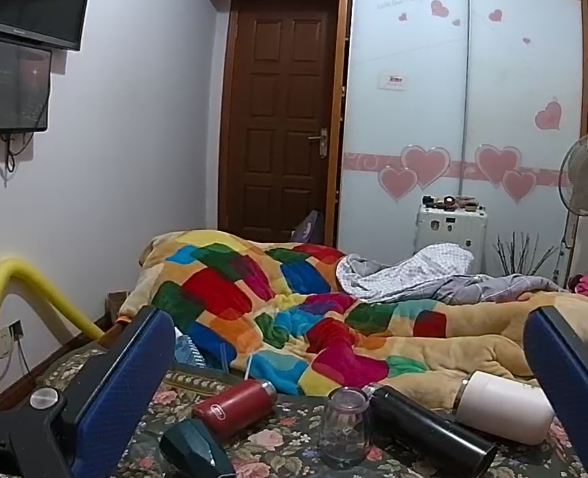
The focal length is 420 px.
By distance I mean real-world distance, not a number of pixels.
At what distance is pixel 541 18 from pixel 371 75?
1.10 m

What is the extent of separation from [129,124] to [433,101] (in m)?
1.63

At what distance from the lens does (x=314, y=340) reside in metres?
0.96

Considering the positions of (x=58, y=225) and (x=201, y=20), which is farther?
(x=201, y=20)

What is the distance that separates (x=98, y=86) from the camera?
1.61 metres

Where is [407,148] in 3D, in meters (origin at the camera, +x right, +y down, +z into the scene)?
(0.627, -0.499, 2.231)

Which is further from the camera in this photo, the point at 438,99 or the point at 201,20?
the point at 201,20

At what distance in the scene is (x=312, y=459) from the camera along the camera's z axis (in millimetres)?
486

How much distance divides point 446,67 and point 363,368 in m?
1.87

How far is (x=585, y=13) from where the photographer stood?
1792 millimetres

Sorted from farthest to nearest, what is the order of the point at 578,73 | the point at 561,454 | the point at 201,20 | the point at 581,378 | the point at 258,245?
the point at 201,20
the point at 578,73
the point at 258,245
the point at 561,454
the point at 581,378

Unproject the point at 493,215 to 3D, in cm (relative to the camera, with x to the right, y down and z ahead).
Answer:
(113.0, -11.8, 219.8)

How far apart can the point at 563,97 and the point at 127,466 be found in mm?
2581

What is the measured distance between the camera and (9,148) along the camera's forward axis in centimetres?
115.2

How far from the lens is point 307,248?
1.41 m

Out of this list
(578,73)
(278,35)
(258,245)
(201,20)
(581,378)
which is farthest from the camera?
(278,35)

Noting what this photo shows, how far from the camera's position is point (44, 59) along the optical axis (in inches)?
45.19

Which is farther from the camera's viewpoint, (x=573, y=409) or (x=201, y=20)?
(x=201, y=20)

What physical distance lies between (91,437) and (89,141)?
1817 millimetres

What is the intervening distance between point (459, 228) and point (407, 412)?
161.6cm

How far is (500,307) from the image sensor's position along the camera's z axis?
0.89 meters

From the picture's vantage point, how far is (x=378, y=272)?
1286mm

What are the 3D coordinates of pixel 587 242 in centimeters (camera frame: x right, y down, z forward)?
(165.8, 6.5, 196.6)
